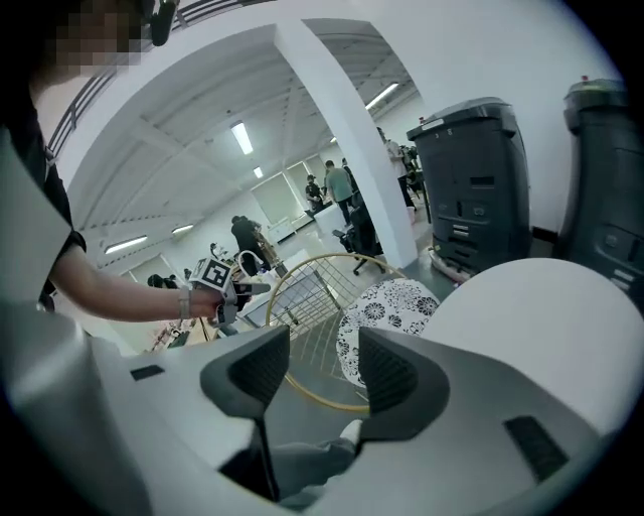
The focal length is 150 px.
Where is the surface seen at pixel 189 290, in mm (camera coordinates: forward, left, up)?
(256, 277, -76)

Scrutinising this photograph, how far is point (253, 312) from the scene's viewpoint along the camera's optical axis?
1.059m

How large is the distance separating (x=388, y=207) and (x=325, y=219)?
9.434ft

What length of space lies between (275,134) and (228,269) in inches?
161.73

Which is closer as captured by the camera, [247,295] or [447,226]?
[247,295]

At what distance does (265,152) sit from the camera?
3.726 meters

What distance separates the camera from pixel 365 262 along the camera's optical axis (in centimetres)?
215.9

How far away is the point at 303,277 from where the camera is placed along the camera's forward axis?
109.5 centimetres

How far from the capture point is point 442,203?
2.448 ft

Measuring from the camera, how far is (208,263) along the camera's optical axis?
0.963 ft

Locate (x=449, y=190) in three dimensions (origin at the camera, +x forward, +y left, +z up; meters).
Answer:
(0.659, -0.710, 0.355)

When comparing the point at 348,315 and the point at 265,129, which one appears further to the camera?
the point at 265,129

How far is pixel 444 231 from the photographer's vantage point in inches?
32.87

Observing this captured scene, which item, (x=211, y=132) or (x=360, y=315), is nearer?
(x=360, y=315)

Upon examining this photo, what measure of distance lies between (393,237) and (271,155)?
475.2 centimetres

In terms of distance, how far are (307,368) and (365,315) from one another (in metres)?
0.724

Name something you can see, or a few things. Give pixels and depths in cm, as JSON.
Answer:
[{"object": "cushion", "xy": [387, 308], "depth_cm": 51.8}]

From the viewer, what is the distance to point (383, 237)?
1.273 m
